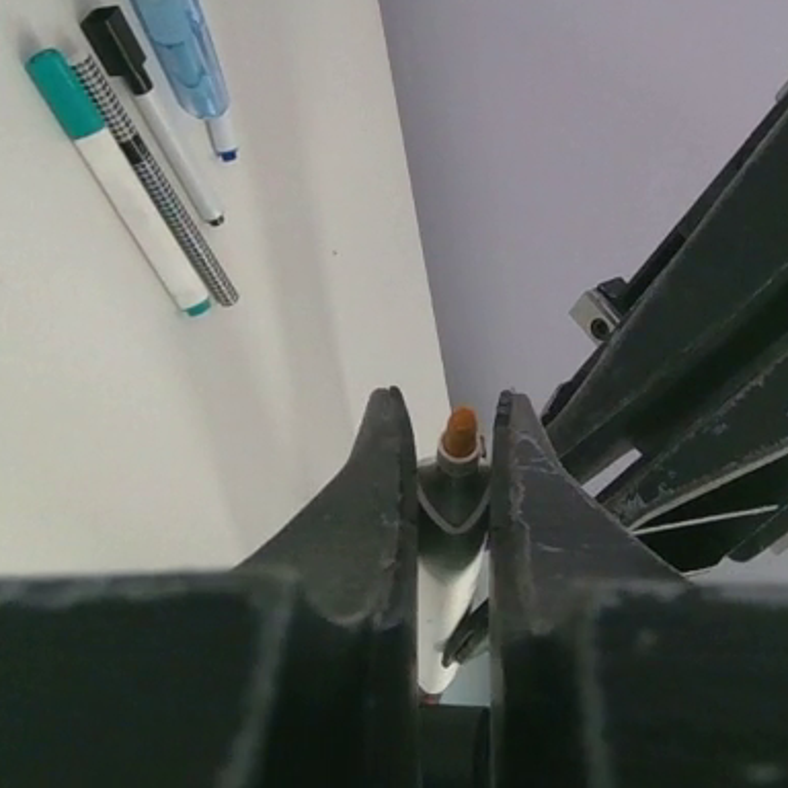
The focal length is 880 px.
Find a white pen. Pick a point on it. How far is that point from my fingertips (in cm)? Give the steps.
Where the fingertips would meet: at (461, 408), depth ≈ 14.9 cm
White pen: at (105, 27), depth ≈ 32.1 cm
Forward = object depth - fingertip depth = 32.1 - 14.9 = 17.2 cm
Right of the fingertips ≈ -13.2 cm
Down from the fingertips ≈ -11.9 cm
Distance = sqrt(forward^2 + right^2 + down^2) = sqrt(17.2^2 + (-13.2)^2 + (-11.9)^2) = 24.7 cm
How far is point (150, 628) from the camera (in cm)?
3.3
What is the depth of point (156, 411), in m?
0.35
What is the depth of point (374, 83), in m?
0.61
